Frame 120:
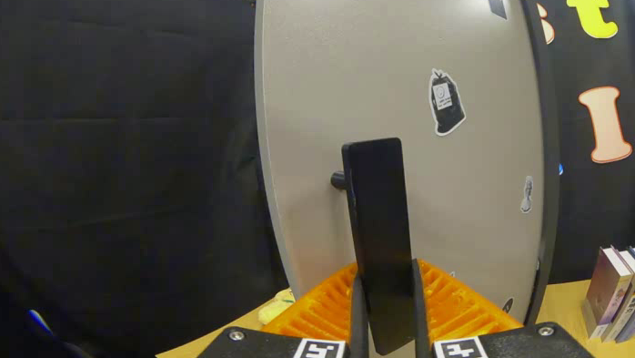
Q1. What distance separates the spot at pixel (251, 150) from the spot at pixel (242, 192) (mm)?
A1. 205 mm

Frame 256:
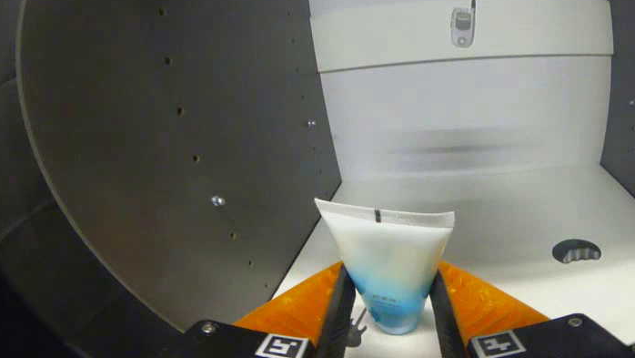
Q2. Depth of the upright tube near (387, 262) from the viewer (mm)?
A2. 105 mm

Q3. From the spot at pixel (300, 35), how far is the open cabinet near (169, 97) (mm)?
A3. 179 mm

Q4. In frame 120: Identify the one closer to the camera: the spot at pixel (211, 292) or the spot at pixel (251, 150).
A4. the spot at pixel (211, 292)

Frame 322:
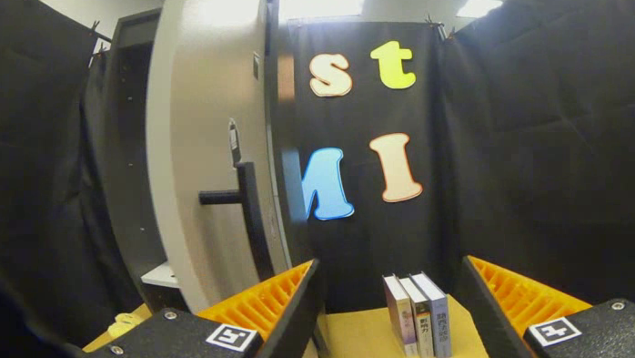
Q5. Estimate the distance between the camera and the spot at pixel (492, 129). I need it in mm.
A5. 928 mm

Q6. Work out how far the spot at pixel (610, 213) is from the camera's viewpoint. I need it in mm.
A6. 491 mm

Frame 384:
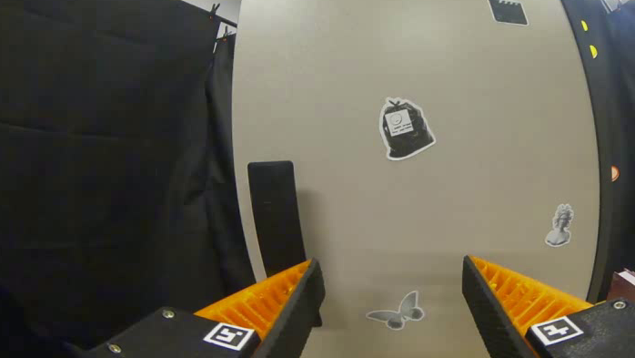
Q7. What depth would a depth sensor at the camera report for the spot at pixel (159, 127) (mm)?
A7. 953 mm

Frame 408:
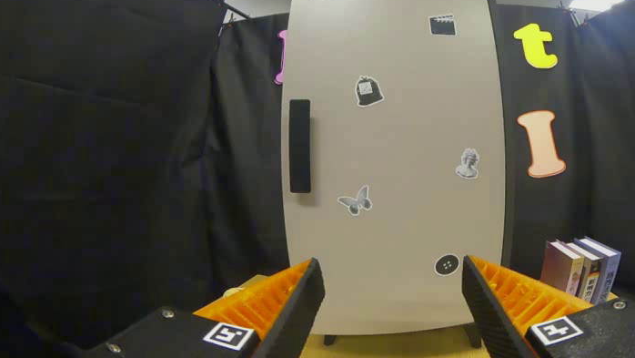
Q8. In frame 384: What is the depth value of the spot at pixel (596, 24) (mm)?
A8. 659 mm

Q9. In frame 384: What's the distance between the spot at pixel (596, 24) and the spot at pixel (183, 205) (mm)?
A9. 1852 mm

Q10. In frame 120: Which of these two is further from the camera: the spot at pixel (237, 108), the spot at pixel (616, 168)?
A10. the spot at pixel (237, 108)

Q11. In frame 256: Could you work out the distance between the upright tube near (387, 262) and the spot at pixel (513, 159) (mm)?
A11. 271 mm

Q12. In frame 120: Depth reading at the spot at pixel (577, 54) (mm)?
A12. 708 mm

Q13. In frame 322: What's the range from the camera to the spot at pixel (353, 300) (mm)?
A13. 1196 mm

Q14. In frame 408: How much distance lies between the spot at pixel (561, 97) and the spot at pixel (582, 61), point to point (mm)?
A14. 254 mm

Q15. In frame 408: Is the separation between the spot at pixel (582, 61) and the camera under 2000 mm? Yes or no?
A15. yes

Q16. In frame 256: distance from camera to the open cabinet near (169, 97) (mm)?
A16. 145 mm

